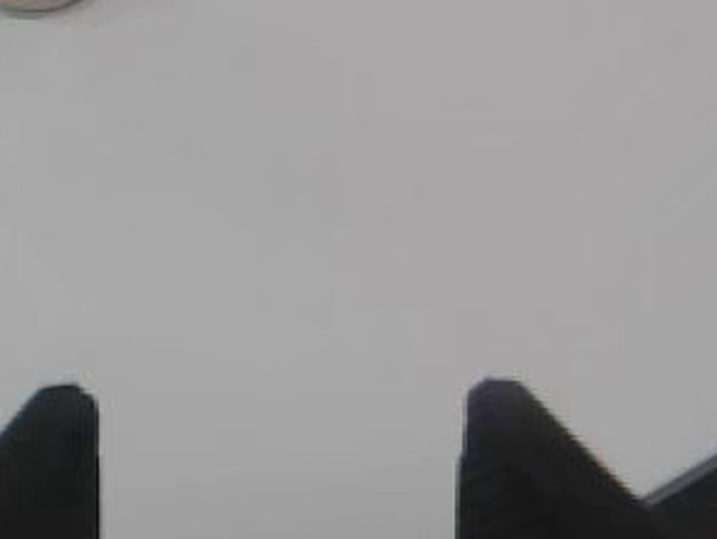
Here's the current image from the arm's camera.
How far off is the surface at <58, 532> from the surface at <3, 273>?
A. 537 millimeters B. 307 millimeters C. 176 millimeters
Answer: B. 307 millimeters
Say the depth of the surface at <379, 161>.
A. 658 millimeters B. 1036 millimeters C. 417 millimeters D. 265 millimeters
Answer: C. 417 millimeters
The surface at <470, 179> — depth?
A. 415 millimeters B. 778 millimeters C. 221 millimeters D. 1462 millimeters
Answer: A. 415 millimeters
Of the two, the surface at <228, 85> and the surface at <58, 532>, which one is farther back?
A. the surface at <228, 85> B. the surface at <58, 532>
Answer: A. the surface at <228, 85>
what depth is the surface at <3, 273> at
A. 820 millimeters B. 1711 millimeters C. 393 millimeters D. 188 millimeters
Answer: C. 393 millimeters
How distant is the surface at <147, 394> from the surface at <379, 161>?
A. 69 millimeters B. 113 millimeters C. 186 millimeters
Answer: B. 113 millimeters
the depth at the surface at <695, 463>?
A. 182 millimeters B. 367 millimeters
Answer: B. 367 millimeters
